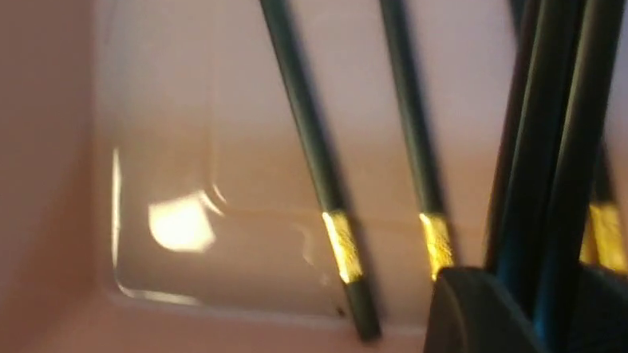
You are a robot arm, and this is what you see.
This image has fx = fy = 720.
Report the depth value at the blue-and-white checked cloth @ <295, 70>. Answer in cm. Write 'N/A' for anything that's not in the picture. N/A
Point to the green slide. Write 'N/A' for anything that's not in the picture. N/A
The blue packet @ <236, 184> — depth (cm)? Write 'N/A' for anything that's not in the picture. N/A
